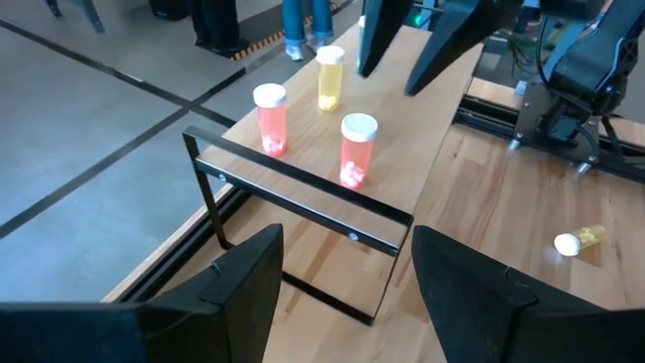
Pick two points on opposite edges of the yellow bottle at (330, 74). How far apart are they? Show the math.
Actual size ≈ 6.5 cm
Edges: (330, 45), (330, 110)
Apparent size = 110 - 45 = 65 px
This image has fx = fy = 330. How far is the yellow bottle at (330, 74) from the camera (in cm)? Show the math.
Distance = focal length · actual size / apparent size = 330 · 6.5 / 65 = 33.0 cm
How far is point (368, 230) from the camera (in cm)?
25.0
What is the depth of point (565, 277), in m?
0.39
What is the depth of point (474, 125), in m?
0.58
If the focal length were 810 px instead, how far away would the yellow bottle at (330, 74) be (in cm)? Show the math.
Distance = focal length · actual size / apparent size = 810 · 6.5 / 65 = 81.0 cm
